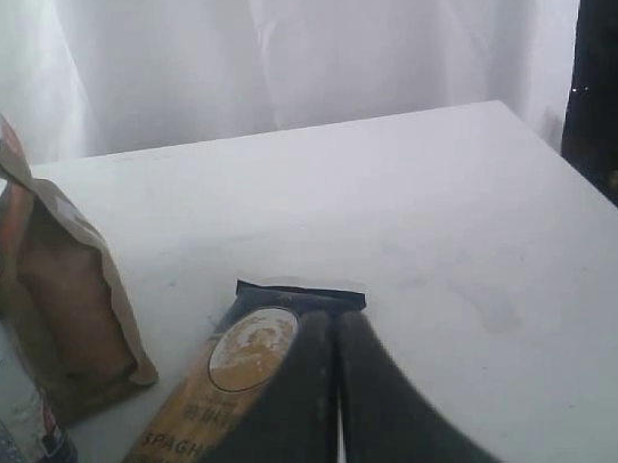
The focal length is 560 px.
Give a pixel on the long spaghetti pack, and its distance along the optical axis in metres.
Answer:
(217, 414), 0.318 metres

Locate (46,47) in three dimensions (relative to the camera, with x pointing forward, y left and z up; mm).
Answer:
(753, 349, 245)

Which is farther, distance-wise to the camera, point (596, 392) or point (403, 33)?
point (403, 33)

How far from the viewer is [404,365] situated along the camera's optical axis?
1.187ft

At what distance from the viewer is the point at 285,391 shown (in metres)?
0.087

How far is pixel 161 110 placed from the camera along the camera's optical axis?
2.584ft

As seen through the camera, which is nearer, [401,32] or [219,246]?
[219,246]

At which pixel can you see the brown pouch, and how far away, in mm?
[57,300], 320 mm

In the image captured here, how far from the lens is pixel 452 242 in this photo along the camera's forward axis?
0.470 metres

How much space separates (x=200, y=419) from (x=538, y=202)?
34.8 centimetres

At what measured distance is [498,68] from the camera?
0.764 meters

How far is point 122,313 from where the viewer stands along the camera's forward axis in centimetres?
35.0

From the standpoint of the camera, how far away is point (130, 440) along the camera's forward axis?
347mm

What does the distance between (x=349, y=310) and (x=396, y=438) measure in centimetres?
31.7

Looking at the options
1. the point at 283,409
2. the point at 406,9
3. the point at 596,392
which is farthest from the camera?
the point at 406,9

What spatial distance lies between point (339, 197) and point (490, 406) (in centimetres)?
28.4

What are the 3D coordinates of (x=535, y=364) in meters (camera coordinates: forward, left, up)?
(0.346, -0.138, -0.081)

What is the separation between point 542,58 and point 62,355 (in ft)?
2.281

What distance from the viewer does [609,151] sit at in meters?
1.532
